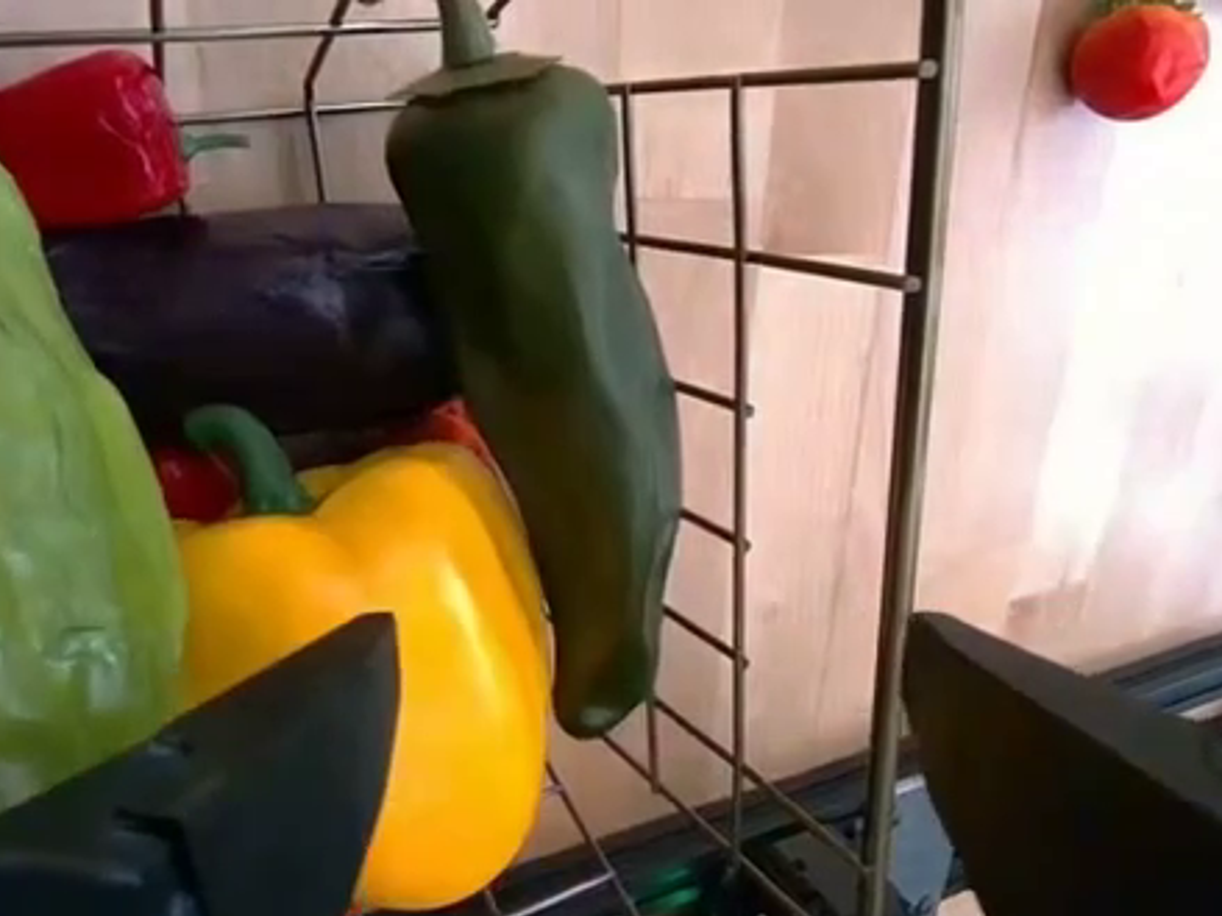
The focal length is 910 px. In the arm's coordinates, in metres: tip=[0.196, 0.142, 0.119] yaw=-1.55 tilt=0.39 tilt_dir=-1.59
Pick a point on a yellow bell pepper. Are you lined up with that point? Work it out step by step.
Yellow bell pepper: at (463, 669)
Going straight down, the gripper lands at: (513, 489)
Error right in the image ≈ -0.016 m
Error up in the image ≈ -0.020 m
Image right, in the arm's axes = (cos(yaw), sin(yaw)) = (cos(-1.55), sin(-1.55)) = (0.021, -1.000)
Image up, in the arm's axes = (-sin(yaw), cos(yaw)) = (1.000, 0.021)
Move = error right × image right + error up × image up = -0.016 × (0.021, -1.000) + (-0.020) × (1.000, 0.021) = (-0.020, 0.016) m
Goal = tip + move = (0.196, 0.142) + (-0.020, 0.016) = (0.176, 0.158) m
Distance to move = √((-0.020)² + 0.016²) = 0.026 m
Lined up (within 0.02 m)? 0.026 ≥ 0.02, so no
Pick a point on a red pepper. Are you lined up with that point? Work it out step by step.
Red pepper: at (84, 137)
Going straight down, the gripper lands at: (513, 489)
Error right in the image ≈ -0.062 m
Error up in the image ≈ 0.058 m
Image right, in the arm's axes = (cos(yaw), sin(yaw)) = (cos(-1.55), sin(-1.55)) = (0.021, -1.000)
Image up, in the arm's axes = (-sin(yaw), cos(yaw)) = (1.000, 0.021)
Move = error right × image right + error up × image up = -0.062 × (0.021, -1.000) + 0.058 × (1.000, 0.021) = (0.057, 0.063) m
Goal = tip + move = (0.196, 0.142) + (0.057, 0.063) = (0.253, 0.205) m
Distance to move = √(0.057² + 0.063²) = 0.085 m
Lined up (within 0.02 m)? 0.085 ≥ 0.02, so no
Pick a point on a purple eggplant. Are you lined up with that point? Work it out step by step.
Purple eggplant: at (251, 307)
Going straight down, the gripper lands at: (513, 489)
Error right in the image ≈ -0.038 m
Error up in the image ≈ 0.030 m
Image right, in the arm's axes = (cos(yaw), sin(yaw)) = (cos(-1.55), sin(-1.55)) = (0.021, -1.000)
Image up, in the arm's axes = (-sin(yaw), cos(yaw)) = (1.000, 0.021)
Move = error right × image right + error up × image up = -0.038 × (0.021, -1.000) + 0.030 × (1.000, 0.021) = (0.029, 0.039) m
Goal = tip + move = (0.196, 0.142) + (0.029, 0.039) = (0.225, 0.181) m
Distance to move = √(0.029² + 0.039²) = 0.049 m
Lined up (within 0.02 m)? 0.049 ≥ 0.02, so no
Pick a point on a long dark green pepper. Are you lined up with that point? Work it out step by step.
Long dark green pepper: at (541, 352)
Going straight down, the gripper lands at: (513, 489)
Error right in the image ≈ 0.003 m
Error up in the image ≈ 0.026 m
Image right, in the arm's axes = (cos(yaw), sin(yaw)) = (cos(-1.55), sin(-1.55)) = (0.021, -1.000)
Image up, in the arm's axes = (-sin(yaw), cos(yaw)) = (1.000, 0.021)
Move = error right × image right + error up × image up = 0.003 × (0.021, -1.000) + 0.026 × (1.000, 0.021) = (0.026, -0.002) m
Goal = tip + move = (0.196, 0.142) + (0.026, -0.002) = (0.222, 0.140) m
Distance to move = √(0.026² + (-0.002)²) = 0.026 m
Lined up (within 0.02 m)? 0.026 ≥ 0.02, so no
